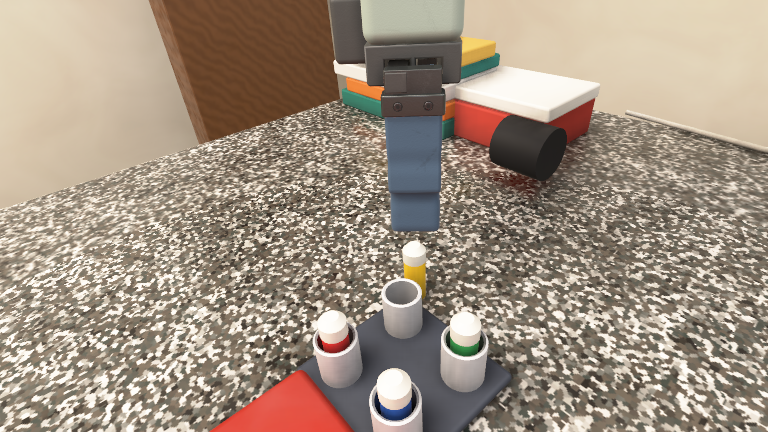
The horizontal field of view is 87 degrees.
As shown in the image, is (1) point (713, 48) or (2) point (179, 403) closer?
(2) point (179, 403)

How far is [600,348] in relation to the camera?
29.9cm

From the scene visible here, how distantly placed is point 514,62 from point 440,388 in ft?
4.955

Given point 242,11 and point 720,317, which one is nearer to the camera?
point 720,317

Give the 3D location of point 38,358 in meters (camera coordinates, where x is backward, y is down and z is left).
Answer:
(-0.326, 0.114, 0.277)

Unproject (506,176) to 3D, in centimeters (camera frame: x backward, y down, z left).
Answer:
(-51.4, -5.0, -15.5)

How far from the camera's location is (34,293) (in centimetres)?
39.1

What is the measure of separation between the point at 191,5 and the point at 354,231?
125.3cm

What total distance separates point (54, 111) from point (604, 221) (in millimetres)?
1763

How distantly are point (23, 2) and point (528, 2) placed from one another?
1.639 m

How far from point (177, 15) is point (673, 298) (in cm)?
148.6

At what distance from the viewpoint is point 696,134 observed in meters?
0.575

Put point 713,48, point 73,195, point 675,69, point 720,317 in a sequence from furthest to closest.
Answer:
1. point 675,69
2. point 713,48
3. point 73,195
4. point 720,317

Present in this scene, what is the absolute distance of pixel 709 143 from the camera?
55.0 cm

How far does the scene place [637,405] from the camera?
0.859ft

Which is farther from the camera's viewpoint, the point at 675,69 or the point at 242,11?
the point at 242,11

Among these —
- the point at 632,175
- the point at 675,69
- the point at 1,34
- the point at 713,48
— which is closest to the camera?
the point at 632,175

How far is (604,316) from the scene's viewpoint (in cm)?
32.2

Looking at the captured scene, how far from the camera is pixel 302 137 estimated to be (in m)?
0.661

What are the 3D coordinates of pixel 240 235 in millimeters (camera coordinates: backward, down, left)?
(-447, 21, 158)

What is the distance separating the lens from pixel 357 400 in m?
0.269

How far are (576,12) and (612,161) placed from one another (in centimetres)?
101.3

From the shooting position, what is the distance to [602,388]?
27.3cm
